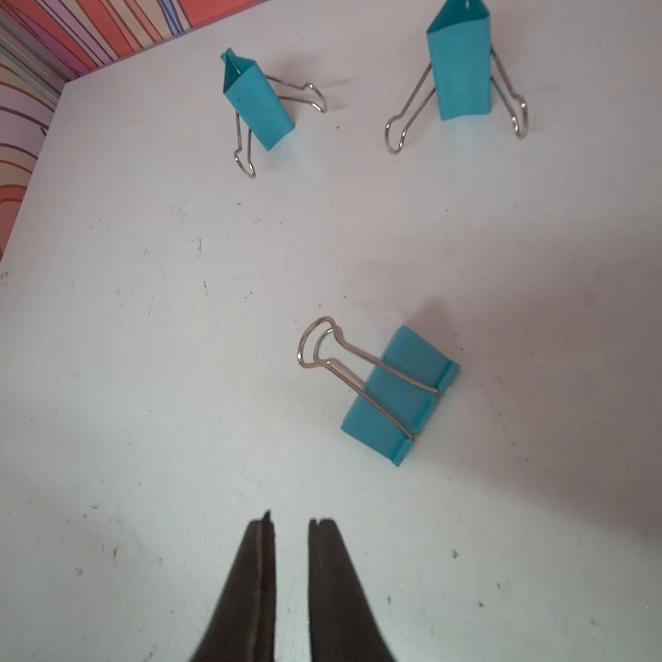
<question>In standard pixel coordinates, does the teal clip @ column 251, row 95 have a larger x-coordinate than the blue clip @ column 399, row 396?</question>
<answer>no</answer>
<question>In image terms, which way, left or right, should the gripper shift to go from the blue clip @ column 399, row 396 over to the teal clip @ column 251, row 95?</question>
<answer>left</answer>
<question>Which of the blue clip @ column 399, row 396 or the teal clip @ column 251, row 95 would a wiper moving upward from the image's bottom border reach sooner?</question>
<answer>the blue clip</answer>
